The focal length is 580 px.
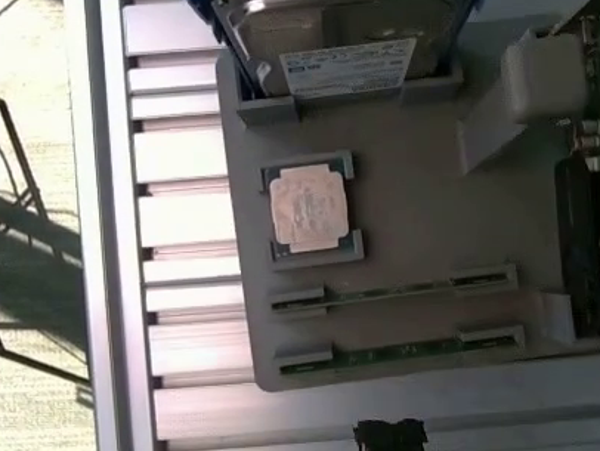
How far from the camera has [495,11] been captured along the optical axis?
357mm

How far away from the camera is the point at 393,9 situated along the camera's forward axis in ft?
0.750

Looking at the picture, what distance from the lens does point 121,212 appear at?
1.213 feet

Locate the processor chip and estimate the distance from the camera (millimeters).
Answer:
(303,206), 341 millimeters

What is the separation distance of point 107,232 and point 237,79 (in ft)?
0.419

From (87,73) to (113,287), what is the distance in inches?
5.24

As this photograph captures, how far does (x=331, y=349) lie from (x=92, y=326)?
149 millimetres

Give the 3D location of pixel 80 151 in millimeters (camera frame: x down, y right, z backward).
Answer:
(-45, -134, -374)

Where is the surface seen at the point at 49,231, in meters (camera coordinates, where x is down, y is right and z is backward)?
(0.014, -0.507, -1.236)

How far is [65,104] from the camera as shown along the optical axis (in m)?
1.246

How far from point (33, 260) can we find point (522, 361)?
3.681 ft

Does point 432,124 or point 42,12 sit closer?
point 432,124

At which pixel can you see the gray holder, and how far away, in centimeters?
(433, 209), 34.6 centimeters

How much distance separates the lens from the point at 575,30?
0.912ft

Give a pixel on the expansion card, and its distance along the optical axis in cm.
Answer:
(588, 232), 27.6 cm

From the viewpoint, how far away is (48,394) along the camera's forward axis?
4.011ft

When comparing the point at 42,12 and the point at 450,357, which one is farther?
the point at 42,12

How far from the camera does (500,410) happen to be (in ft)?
1.117

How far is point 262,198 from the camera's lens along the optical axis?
0.356m

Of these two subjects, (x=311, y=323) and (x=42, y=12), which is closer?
(x=311, y=323)
